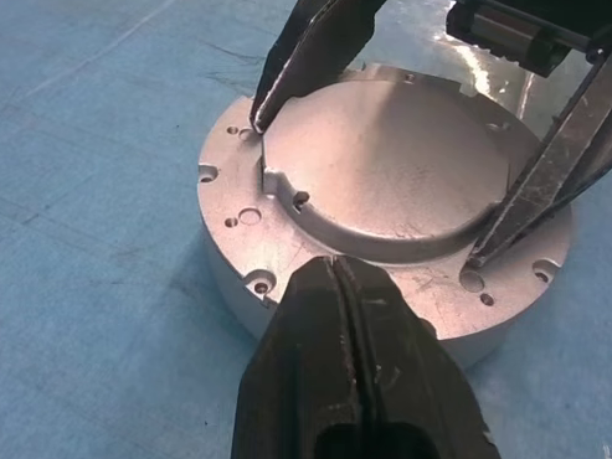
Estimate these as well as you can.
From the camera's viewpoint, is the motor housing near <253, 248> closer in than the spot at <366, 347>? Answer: No.
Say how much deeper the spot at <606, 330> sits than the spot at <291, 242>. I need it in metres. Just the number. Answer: 0.027
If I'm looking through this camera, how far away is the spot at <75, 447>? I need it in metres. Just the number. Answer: 0.115
